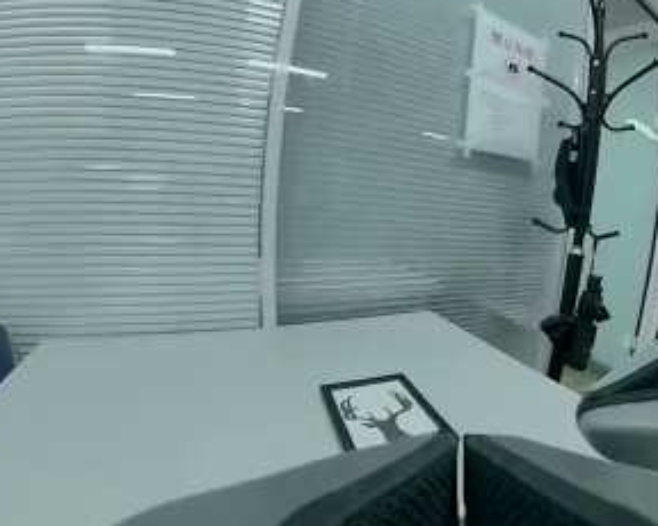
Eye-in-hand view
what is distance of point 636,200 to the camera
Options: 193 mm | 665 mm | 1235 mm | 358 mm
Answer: 1235 mm
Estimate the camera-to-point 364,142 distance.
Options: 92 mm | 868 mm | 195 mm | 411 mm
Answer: 868 mm
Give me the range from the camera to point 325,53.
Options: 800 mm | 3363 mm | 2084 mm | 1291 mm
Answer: 800 mm
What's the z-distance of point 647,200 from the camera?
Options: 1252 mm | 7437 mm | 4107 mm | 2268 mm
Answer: 1252 mm
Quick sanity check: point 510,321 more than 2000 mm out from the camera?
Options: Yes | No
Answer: No
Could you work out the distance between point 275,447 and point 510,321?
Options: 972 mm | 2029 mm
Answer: 972 mm
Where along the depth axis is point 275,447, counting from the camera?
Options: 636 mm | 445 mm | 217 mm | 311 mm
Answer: 445 mm
